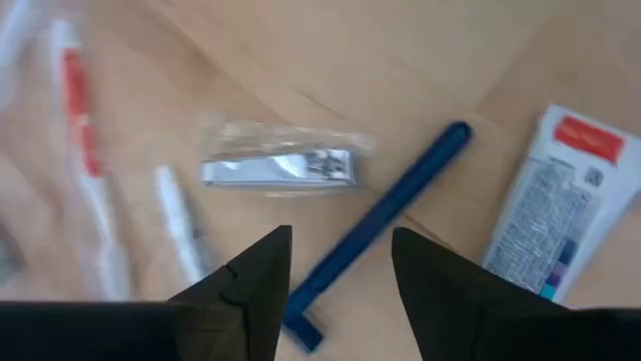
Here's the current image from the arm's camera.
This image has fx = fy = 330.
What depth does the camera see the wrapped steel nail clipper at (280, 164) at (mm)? Roughly 144 millimeters.
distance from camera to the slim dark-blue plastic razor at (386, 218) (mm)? Depth: 127 millimeters.
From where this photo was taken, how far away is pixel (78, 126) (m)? About 0.193 meters from the camera.
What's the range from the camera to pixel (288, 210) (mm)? I'd estimate 150 millimeters.
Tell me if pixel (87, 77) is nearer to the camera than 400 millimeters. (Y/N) Y
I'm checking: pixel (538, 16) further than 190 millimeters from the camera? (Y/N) N
